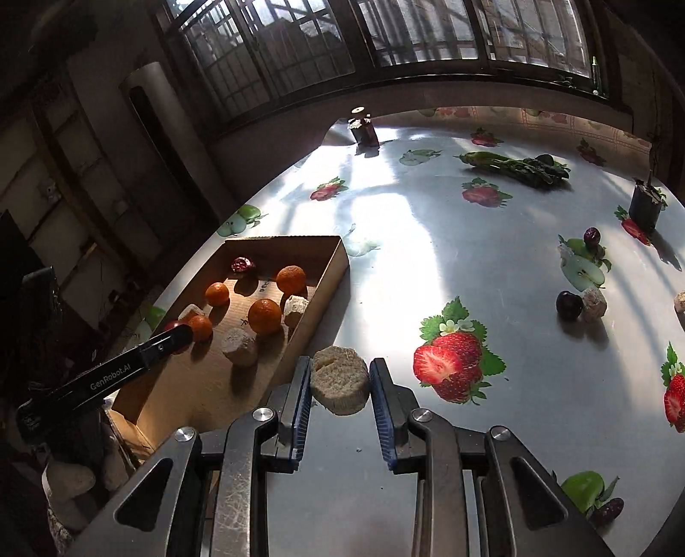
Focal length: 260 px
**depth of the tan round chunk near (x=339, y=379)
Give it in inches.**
4.0 in

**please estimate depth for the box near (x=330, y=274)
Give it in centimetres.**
25.6 cm

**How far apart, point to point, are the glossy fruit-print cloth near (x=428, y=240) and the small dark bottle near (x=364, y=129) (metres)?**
0.439 m

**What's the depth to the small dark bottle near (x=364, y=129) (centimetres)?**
55.1 cm

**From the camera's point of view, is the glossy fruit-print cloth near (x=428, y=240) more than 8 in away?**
Yes

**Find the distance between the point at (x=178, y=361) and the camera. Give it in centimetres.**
27.8 cm

